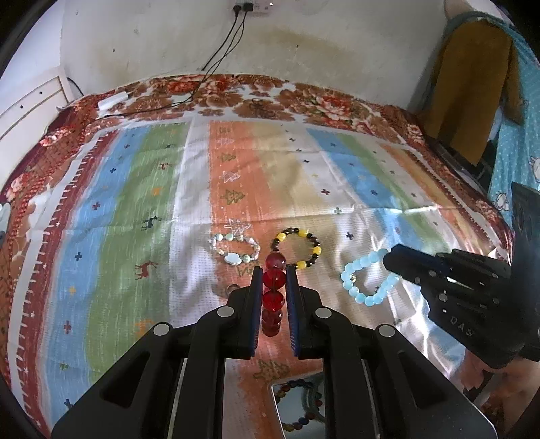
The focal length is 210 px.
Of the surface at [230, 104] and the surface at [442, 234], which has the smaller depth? The surface at [442, 234].
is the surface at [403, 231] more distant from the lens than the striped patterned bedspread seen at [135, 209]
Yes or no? Yes.
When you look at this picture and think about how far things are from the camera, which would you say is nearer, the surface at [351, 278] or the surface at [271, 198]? The surface at [351, 278].
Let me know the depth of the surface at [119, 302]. Approx. 0.197 m.
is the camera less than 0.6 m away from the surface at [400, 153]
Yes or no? No.
